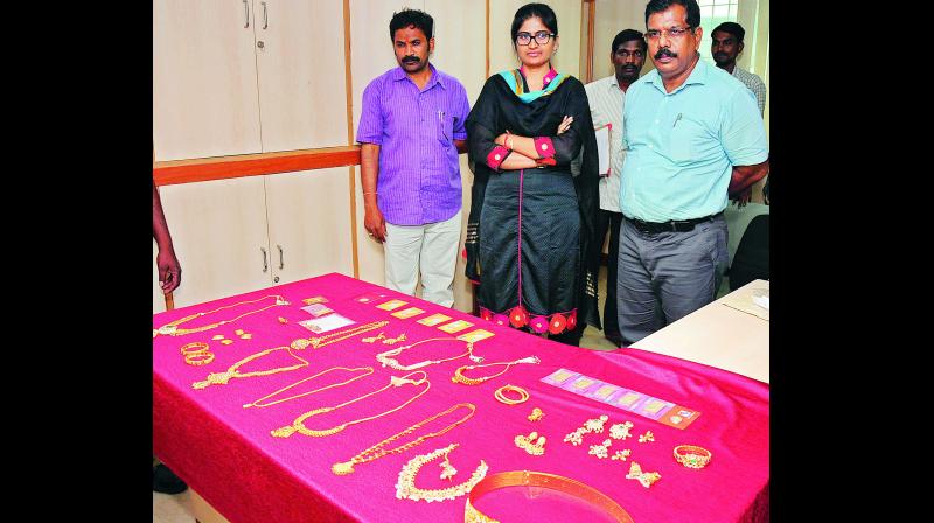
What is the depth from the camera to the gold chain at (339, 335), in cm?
172.1
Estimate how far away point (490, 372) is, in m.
1.478
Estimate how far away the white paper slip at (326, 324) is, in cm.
183.9
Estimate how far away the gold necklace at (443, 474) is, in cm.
106.6
